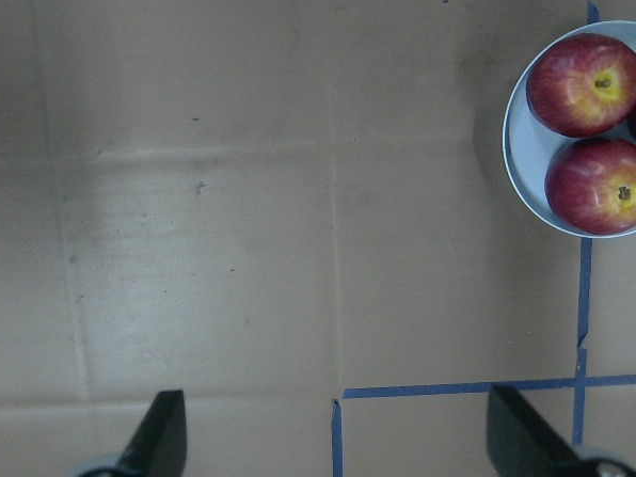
1. Say how the jaws should travel, in their own frame, to arrive at the apple at pixel column 583, row 81.
19.8cm to the right, 14.0cm up and 22.3cm forward
